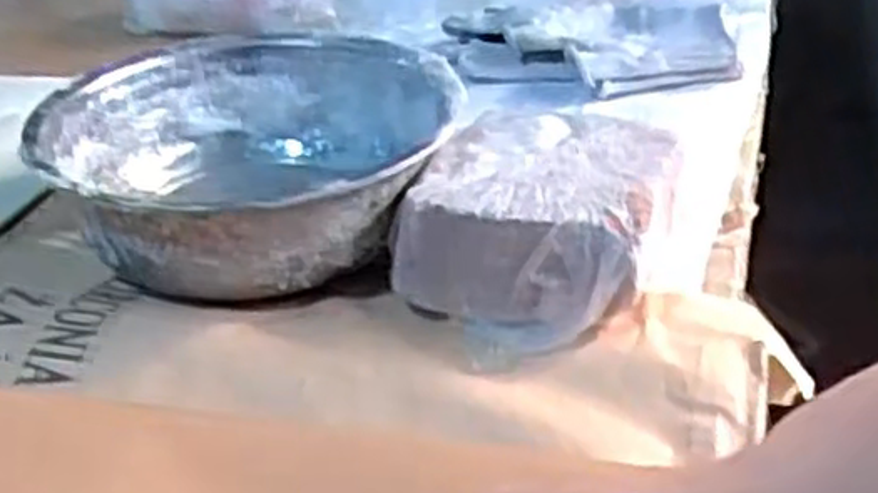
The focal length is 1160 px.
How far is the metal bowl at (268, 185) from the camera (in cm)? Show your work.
Endpoints: (21, 132), (452, 132)
True size ~ 23.4 cm
Size in pixels = 452 - 21 = 431 px
Distance = focal length * true size / size in pixels = 1160 * 23.4 / 431 = 63.0 cm
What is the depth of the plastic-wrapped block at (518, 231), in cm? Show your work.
Endpoints: (392, 227), (670, 227)
True size ~ 13.6 cm
Size in pixels = 670 - 392 = 278 px
Distance = focal length * true size / size in pixels = 1160 * 13.6 / 278 = 56.7 cm
